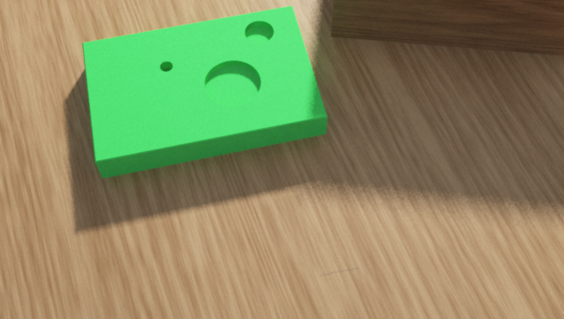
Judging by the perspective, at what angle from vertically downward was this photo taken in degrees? Around 31°.
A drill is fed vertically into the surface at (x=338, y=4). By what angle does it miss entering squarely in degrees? Around 90°.
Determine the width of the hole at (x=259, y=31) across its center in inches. Around 0.5 inches.
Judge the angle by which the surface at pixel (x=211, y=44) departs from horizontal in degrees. Around 0°.
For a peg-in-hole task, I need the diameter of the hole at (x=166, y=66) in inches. Around 0.2 inches.
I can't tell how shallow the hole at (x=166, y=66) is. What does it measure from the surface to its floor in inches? Around 0.2 inches.
